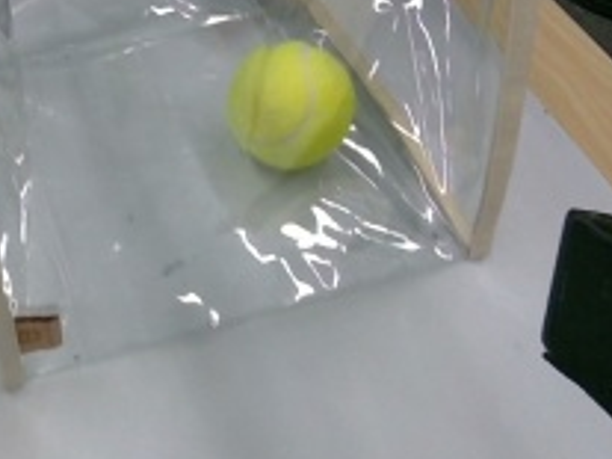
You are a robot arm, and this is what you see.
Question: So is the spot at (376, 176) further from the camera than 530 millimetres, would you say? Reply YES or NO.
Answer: NO

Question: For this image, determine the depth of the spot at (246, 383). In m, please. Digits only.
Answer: 0.299

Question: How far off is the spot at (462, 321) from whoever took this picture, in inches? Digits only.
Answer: 13.3

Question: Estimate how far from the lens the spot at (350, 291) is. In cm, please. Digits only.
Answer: 33.5

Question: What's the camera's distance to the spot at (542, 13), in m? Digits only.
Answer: 0.517

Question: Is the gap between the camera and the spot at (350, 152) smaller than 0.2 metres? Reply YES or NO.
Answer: NO

